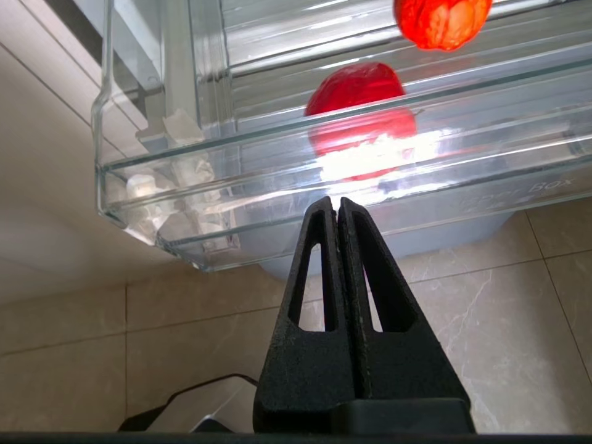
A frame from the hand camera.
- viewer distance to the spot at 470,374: 1031 millimetres
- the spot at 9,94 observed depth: 465 millimetres
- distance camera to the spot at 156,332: 1208 millimetres
